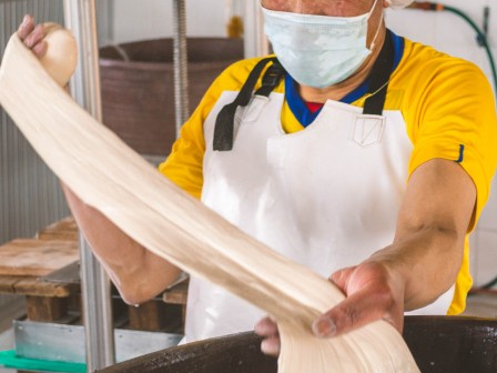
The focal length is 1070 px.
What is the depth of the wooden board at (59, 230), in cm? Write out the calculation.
Opposite edges: (36, 236), (78, 237)
Actual size ≈ 11.9 cm
Size in the image = sqrt((78 - 36)^2 + (237 - 236)^2) = 42 px
Distance from the camera = focal length * actual size / size in the image = 1070 * 11.9 / 42 = 303.2 cm
